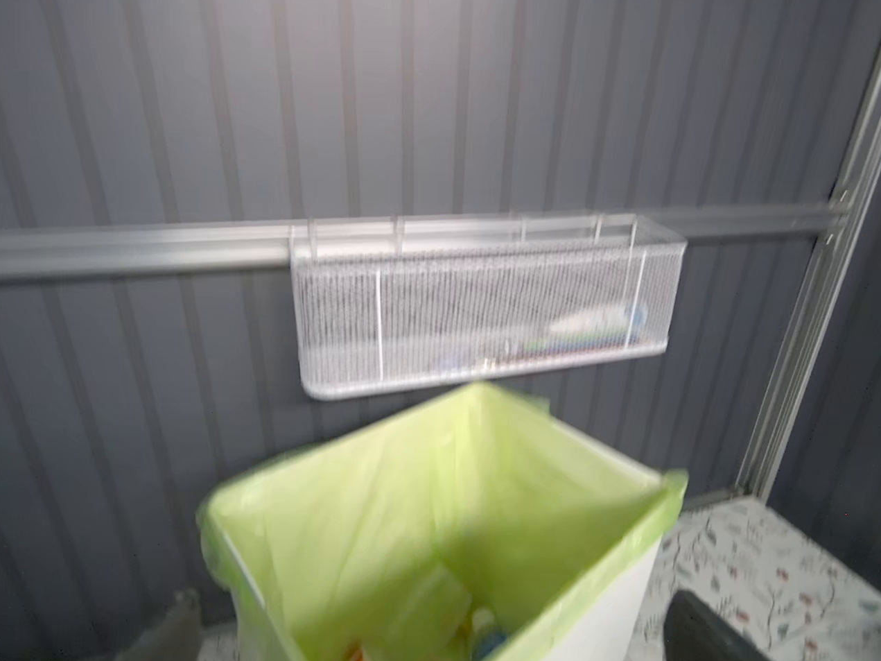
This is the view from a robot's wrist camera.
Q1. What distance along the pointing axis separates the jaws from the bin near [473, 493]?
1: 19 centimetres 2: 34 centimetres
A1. 2

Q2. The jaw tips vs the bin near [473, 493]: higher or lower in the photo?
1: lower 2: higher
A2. 1

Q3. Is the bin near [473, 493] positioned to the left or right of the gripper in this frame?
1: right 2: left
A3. 1

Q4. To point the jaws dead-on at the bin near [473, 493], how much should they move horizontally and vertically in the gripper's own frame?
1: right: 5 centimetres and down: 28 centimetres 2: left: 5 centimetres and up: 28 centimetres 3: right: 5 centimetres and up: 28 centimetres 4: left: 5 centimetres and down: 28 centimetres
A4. 1

